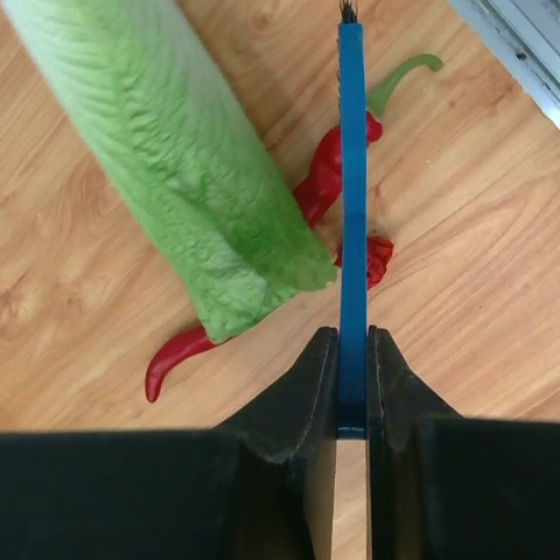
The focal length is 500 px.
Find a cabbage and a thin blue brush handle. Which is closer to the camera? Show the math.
Cabbage: at (166, 152), depth ≈ 24.4 cm
Thin blue brush handle: at (351, 175), depth ≈ 14.2 cm
Compare the depths: 14.2 < 24.4
Closer: thin blue brush handle
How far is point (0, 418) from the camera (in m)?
0.38
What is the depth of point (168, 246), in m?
0.26
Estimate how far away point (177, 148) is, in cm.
24.4
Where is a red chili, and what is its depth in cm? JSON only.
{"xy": [319, 184], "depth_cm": 29.8}
